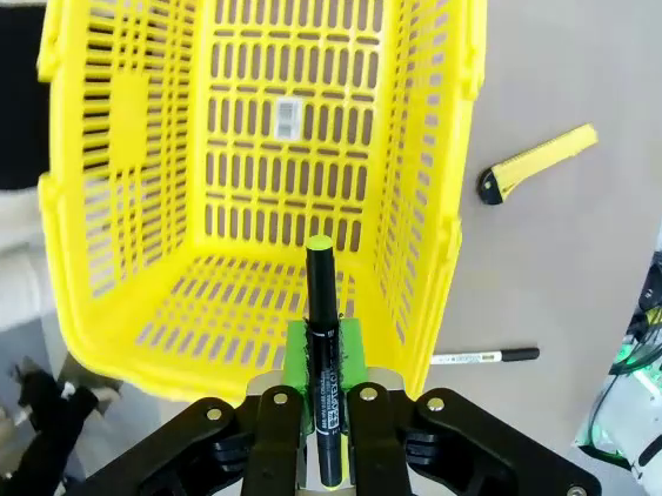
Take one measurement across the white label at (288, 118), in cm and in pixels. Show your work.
Actual size ≈ 4.1 cm
Edges: (288, 98), (288, 140)
Size in the image = 140 - 98 = 42 px
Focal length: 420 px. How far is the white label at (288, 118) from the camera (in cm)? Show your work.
Distance = focal length · actual size / size in the image = 420 · 4.1 / 42 = 41.0 cm
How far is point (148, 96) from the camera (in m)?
0.33
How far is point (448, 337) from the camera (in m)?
0.45
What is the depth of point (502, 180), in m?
0.39
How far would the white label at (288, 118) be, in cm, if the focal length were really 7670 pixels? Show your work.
Distance = focal length · actual size / size in the image = 7670 · 4.1 / 42 = 748.7 cm
